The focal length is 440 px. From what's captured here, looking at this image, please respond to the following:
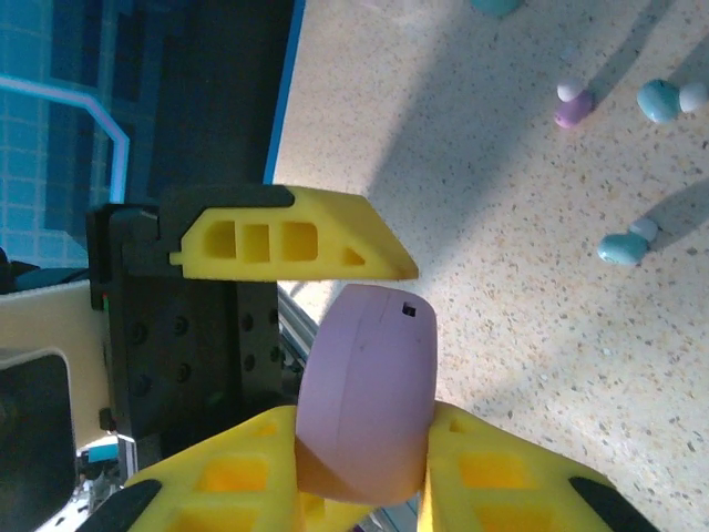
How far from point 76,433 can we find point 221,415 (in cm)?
4.6

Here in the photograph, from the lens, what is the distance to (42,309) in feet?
0.403

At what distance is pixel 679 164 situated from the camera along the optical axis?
0.661 feet

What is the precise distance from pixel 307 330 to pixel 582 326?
34.5 cm

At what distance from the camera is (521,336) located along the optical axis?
27.0cm

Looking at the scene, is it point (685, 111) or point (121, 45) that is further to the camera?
point (121, 45)

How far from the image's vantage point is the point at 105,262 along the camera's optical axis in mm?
133

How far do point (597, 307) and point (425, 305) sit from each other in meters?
0.176

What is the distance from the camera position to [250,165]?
71.7 centimetres

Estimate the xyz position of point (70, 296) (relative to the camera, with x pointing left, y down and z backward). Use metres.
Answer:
(0.087, 0.008, -0.131)

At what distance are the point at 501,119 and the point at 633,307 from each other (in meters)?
0.151

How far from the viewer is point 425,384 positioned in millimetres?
81

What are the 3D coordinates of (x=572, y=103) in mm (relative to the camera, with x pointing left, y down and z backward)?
(-118, -91, -234)

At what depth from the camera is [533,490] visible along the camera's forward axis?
0.060 m

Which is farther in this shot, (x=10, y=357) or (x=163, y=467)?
(x=10, y=357)

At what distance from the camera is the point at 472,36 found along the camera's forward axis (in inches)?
12.68

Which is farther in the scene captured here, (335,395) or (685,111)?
(685,111)

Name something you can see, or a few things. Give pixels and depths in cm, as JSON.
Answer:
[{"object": "bench", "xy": [499, 278], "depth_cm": 28.7}, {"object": "pink-purple case", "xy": [371, 388], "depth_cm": 7.7}]
